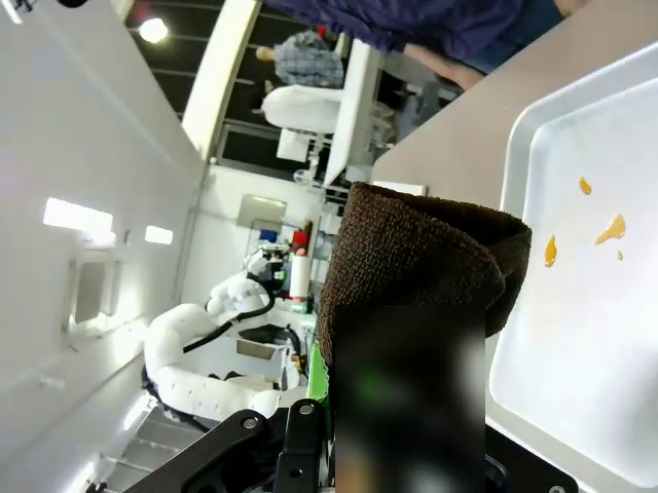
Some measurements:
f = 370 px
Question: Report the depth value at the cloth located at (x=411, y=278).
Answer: 0.11 metres.

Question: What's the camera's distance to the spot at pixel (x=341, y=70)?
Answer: 3.50 metres.

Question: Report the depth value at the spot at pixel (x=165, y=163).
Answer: 3.98 metres.

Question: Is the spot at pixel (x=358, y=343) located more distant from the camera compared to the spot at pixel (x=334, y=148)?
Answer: Nope.

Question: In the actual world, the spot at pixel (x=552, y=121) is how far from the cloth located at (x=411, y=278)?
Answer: 0.38 metres.

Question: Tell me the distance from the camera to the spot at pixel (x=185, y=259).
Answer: 5.47 metres.

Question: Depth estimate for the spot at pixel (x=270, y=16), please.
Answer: 5.38 metres.

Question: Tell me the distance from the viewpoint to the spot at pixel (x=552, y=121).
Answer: 0.36 metres.

